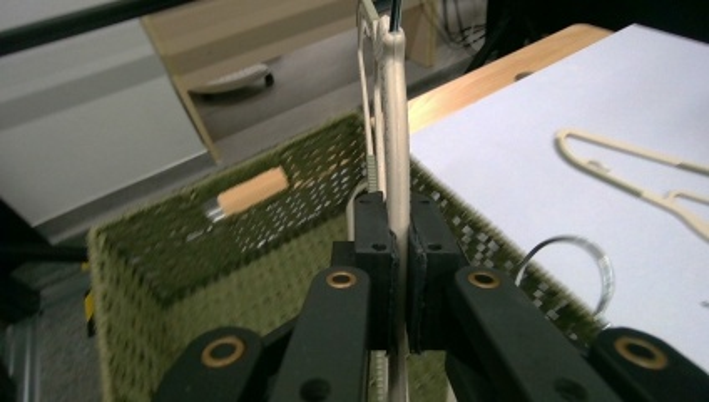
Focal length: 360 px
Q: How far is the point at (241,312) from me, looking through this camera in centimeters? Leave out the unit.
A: 35.6
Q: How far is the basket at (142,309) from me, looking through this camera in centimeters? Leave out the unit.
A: 31.3
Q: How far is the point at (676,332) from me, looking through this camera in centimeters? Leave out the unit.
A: 30.1
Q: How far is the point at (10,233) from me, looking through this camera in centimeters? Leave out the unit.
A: 98.6
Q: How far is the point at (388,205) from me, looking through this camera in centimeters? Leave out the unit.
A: 9.0
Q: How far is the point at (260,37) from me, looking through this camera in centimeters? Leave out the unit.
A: 135.6
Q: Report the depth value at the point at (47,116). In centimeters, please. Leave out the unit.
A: 110.4
